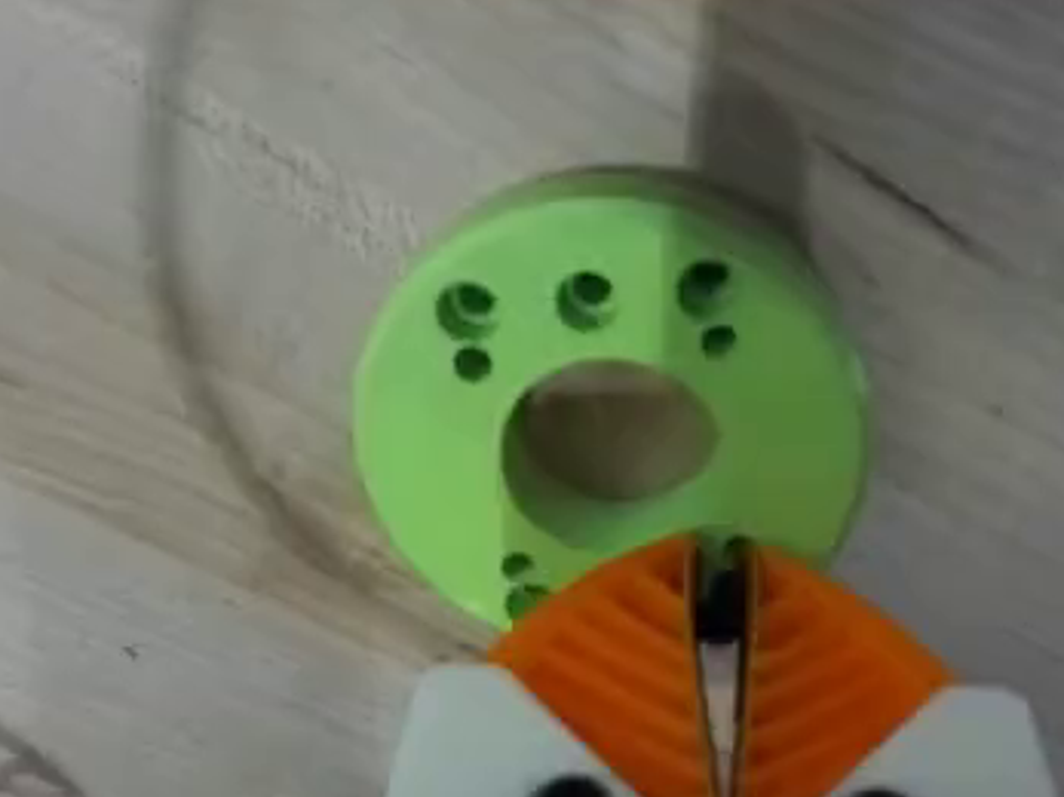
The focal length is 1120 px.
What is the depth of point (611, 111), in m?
0.18
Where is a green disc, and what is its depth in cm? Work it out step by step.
Pixel: (605, 268)
Opposite edges: (355, 437), (844, 336)
Apparent size = √((844 − 355)² + (437 − 336)²) = 499 px
Physical size ≈ 8.3 cm
Distance from the camera = focal length × physical size ÷ apparent size = 1120 × 8.3 ÷ 499 = 18.6 cm
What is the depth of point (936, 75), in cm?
17.6
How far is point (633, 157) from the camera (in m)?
0.18
